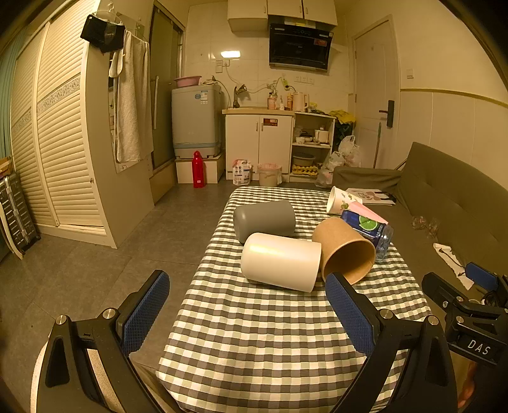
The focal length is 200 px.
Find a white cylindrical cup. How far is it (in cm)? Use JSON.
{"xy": [288, 263], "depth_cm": 23.2}
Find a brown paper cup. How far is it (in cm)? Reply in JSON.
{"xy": [348, 254], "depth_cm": 29.7}
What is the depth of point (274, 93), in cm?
197.8
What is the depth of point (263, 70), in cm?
184.7
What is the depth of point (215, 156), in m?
2.011
